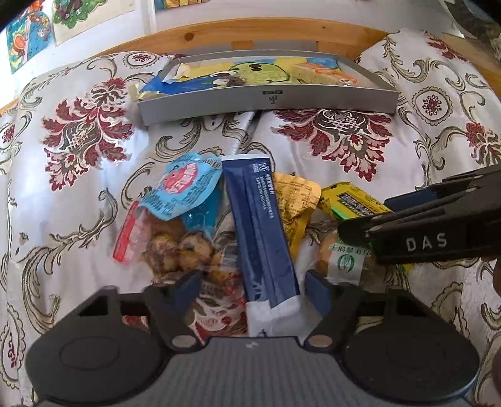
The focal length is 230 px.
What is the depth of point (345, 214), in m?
0.172
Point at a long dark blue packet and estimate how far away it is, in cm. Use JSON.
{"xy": [266, 267], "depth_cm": 15.2}
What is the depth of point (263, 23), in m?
0.349
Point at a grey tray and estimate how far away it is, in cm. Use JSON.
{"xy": [376, 96], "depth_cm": 24.3}
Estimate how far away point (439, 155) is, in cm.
21.9
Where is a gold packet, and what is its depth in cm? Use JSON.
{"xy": [298, 195], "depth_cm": 19.0}
